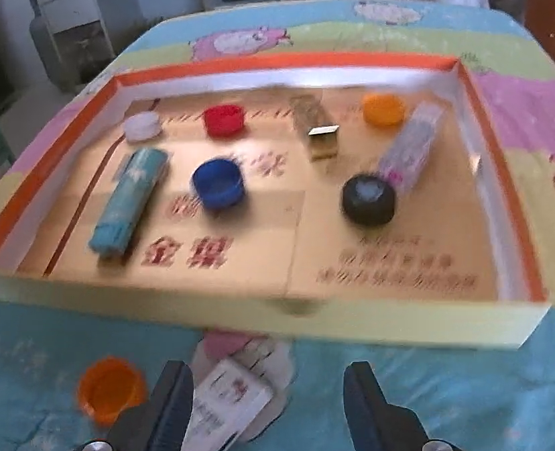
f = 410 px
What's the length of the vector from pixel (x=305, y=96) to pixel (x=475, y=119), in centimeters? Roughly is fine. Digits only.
12
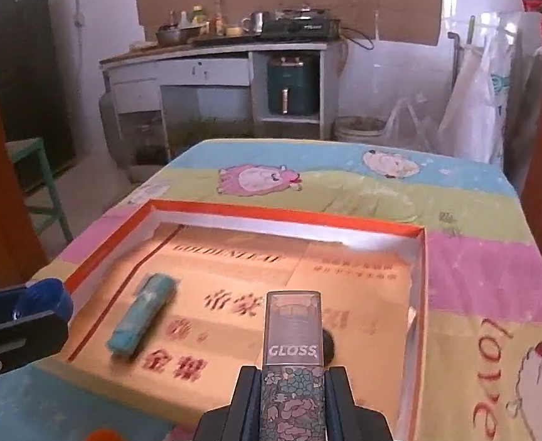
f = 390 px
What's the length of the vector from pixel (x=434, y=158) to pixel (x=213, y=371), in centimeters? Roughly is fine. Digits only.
50
